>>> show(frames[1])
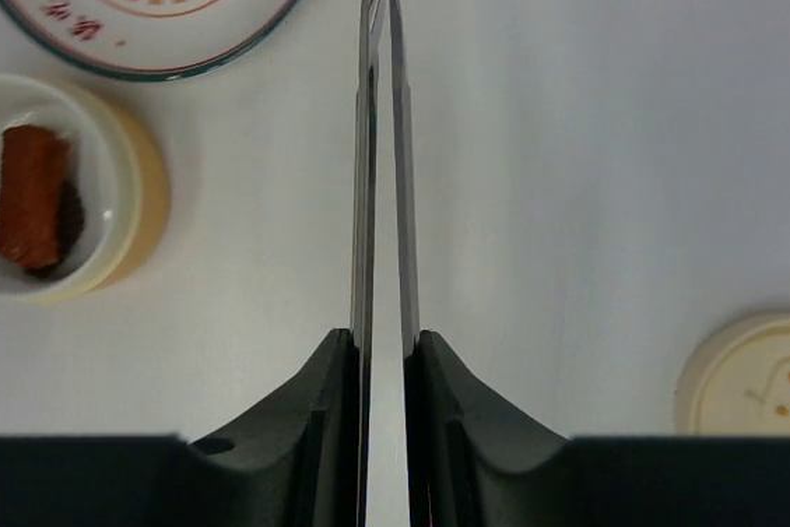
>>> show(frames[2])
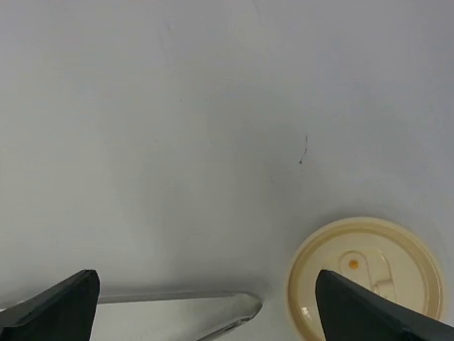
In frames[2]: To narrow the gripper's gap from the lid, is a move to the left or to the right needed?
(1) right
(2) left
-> (1)
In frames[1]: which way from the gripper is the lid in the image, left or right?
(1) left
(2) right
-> (2)
